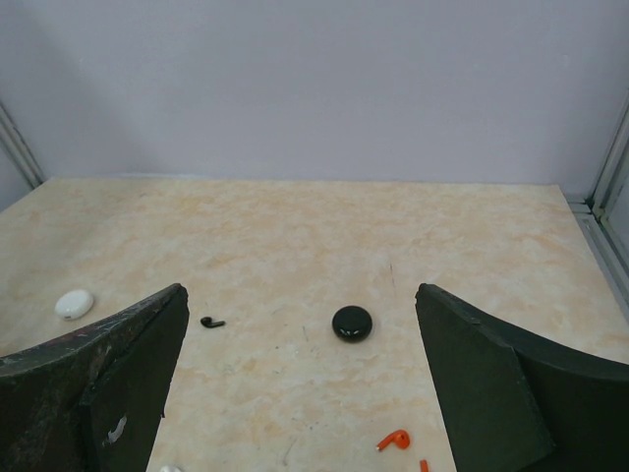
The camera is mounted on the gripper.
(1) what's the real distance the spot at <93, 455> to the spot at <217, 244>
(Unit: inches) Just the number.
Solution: 22.6
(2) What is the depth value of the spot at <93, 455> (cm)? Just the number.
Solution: 8.3
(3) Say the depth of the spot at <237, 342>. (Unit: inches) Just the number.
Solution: 18.8
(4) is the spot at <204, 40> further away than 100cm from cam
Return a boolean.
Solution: false
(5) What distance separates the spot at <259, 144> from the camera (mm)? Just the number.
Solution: 758
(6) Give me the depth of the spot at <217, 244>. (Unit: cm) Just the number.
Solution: 64.3
